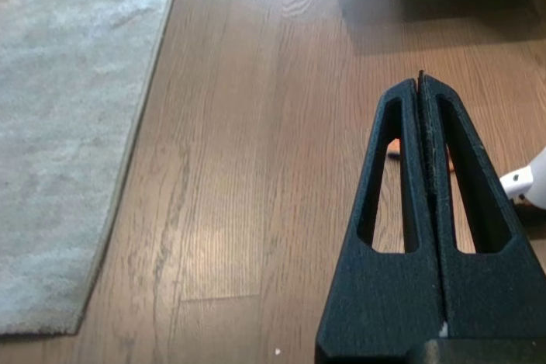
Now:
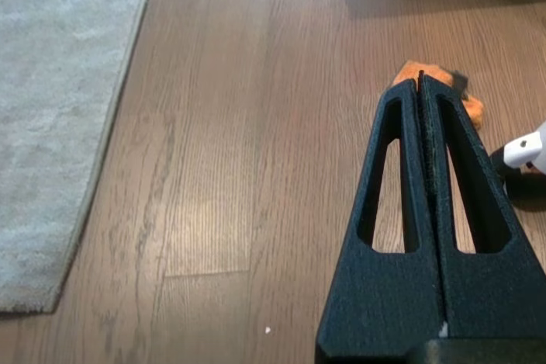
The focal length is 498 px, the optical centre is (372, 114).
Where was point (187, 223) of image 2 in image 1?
[201, 249]
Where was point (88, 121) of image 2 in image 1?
[108, 151]
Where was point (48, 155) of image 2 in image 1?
[71, 184]
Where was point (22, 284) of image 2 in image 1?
[47, 307]
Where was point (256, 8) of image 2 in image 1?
[266, 44]
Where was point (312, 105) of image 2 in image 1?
[319, 137]
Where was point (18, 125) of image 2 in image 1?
[42, 155]
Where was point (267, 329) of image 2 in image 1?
[277, 351]
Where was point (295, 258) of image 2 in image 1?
[303, 283]
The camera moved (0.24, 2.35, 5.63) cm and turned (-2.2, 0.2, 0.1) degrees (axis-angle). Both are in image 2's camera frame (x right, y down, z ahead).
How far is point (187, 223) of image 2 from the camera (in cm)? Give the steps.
Match in image 1: (201, 249)
Lens distortion: small
Corrected for the turn = (201, 249) rotated by (2.2, -0.2, -0.1) degrees = (201, 229)
Parallax in x = 201 - 187 = 14 px
Pixels from centre = 201 - 372 = -171 px
Depth = (focal length · move right - pixels from centre · move ahead) / parallax = (498 · 0.24 - (-171) · 5.63) / 14 = (119.52 - (-962.73)) / 14 = 1082.25 / 14 = 77.3 cm
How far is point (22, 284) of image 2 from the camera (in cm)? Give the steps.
Match in image 1: (47, 307)
Lens distortion: small
Corrected for the turn = (47, 307) rotated by (2.2, -0.2, -0.1) degrees = (49, 286)
Parallax in x = 49 - 22 = 27 px
Pixels from centre = 49 - 372 = -323 px
Depth = (focal length · move right - pixels from centre · move ahead) / parallax = (498 · 0.24 - (-323) · 5.63) / 27 = (119.52 - (-1818.49)) / 27 = 1938.01 / 27 = 71.8 cm
